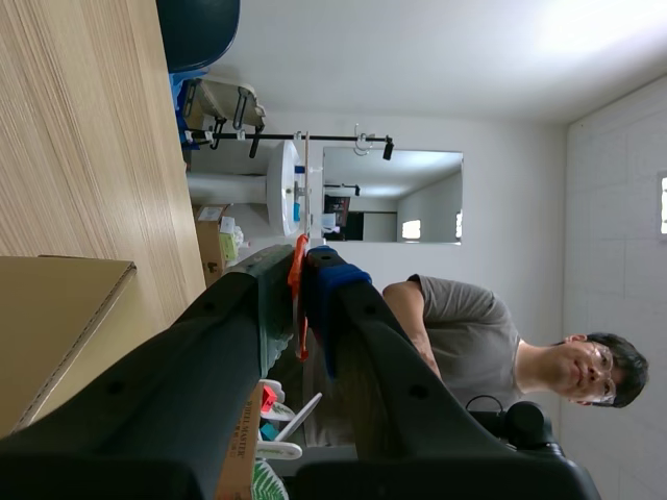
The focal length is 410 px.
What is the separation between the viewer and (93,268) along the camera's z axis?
0.513ft

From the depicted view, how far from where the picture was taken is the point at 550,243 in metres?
2.683

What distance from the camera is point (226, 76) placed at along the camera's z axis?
2076 millimetres

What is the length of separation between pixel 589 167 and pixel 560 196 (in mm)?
278

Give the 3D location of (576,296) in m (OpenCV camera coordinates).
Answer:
(1.494, 0.308, 2.544)

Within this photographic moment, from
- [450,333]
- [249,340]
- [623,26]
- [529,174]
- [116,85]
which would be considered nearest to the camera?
[249,340]

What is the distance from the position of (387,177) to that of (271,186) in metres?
0.904

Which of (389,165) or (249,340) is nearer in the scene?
(249,340)

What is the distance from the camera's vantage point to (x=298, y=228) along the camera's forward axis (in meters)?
2.563

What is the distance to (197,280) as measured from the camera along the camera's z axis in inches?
23.43

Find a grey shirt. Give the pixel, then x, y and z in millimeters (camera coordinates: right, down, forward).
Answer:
(469, 333), at (323, 215, 1012)

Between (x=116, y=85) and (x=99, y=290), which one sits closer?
(x=99, y=290)

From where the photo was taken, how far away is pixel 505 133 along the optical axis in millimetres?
2649

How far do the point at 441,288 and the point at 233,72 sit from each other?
1634 mm

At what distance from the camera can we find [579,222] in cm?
252.3

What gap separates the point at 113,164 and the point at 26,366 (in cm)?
26.4

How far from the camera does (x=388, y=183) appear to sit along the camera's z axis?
2.840 meters

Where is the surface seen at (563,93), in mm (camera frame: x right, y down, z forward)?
(1214, -839, 2187)
